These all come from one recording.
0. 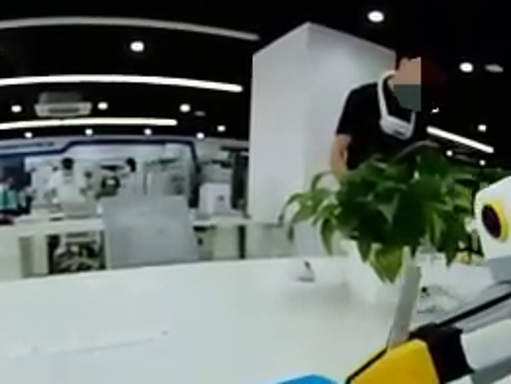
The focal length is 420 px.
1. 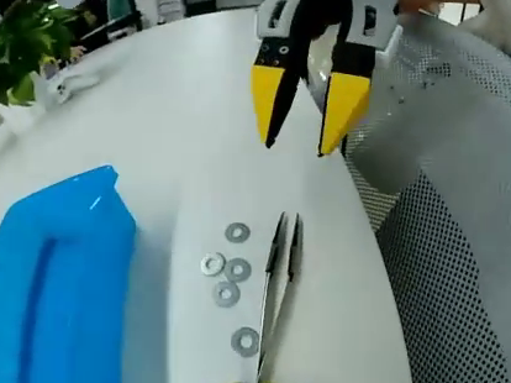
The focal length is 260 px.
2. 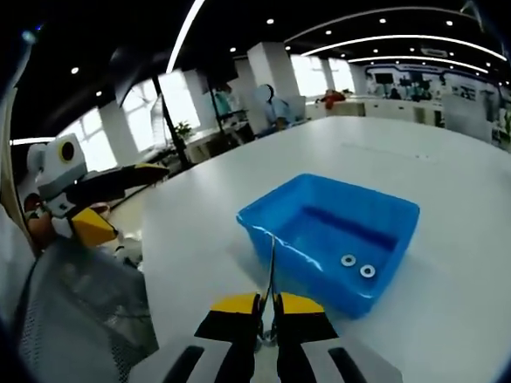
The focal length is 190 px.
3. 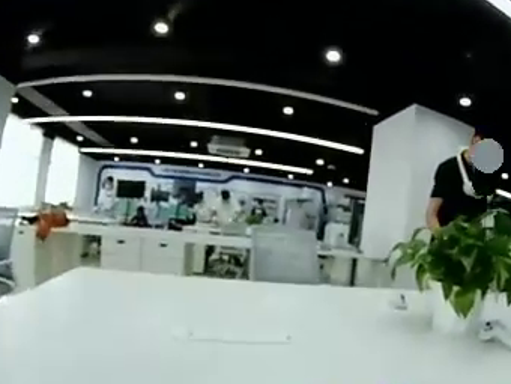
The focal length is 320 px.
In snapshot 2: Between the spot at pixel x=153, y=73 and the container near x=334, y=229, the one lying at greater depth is the spot at pixel x=153, y=73.
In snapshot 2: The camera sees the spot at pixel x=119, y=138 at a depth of 3183 millimetres.
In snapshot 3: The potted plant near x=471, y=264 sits 555 millimetres from the camera.
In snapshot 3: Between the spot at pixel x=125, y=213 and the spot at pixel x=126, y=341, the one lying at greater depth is the spot at pixel x=125, y=213.
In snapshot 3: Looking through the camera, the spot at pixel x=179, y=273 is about 2592 millimetres away.
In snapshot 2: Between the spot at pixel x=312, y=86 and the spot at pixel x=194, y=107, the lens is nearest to the spot at pixel x=194, y=107.
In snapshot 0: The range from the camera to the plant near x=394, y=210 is 700 millimetres.
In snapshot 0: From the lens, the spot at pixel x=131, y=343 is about 546 millimetres away.
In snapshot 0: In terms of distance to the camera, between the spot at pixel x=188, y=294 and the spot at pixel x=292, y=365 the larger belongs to the spot at pixel x=188, y=294.
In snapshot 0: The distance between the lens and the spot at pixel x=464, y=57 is 3523 millimetres.
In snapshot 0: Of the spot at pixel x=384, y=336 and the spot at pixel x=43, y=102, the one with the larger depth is the spot at pixel x=43, y=102.
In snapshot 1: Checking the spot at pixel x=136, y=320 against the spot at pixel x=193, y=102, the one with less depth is the spot at pixel x=136, y=320.
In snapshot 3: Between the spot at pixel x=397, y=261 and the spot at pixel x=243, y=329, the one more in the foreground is the spot at pixel x=243, y=329.
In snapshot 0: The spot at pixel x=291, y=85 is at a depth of 3392 millimetres.
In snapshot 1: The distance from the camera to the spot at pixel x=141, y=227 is 183 millimetres.
